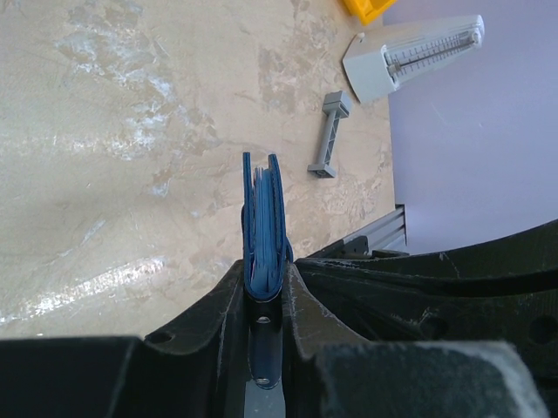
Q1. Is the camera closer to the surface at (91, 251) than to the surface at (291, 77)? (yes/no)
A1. yes

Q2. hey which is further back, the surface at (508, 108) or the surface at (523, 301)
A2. surface at (508, 108)

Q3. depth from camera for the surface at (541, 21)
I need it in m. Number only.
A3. 0.551

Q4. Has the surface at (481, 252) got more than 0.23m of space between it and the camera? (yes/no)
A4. no

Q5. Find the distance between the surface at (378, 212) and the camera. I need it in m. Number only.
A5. 0.704

